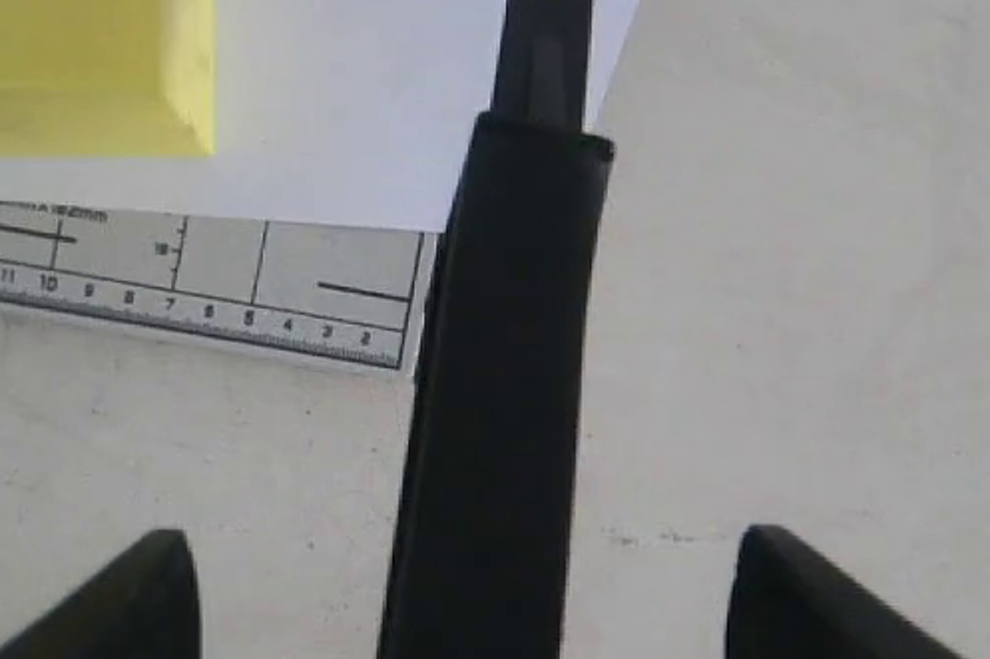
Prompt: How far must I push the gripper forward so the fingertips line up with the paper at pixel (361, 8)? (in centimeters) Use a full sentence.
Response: The along-axis distance from the fingertips to the paper at pixel (361, 8) works out to 16.6 cm.

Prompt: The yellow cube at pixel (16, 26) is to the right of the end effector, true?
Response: no

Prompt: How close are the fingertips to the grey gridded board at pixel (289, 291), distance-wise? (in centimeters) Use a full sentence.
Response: Measured from the fingertips, the grey gridded board at pixel (289, 291) is 14.3 cm away.

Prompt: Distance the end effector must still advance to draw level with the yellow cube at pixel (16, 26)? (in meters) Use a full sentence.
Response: Moving straight along its axis, the tool tip reaches the level of the yellow cube at pixel (16, 26) after 0.098 m.

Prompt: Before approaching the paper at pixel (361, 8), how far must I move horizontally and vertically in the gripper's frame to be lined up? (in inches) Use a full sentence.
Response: The alignment correction needed for the paper at pixel (361, 8) in the gripper's own frame is 1.0 in left and 2.4 in up.

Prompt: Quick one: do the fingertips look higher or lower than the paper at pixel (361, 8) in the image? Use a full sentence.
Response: The fingertips are lower in the image.

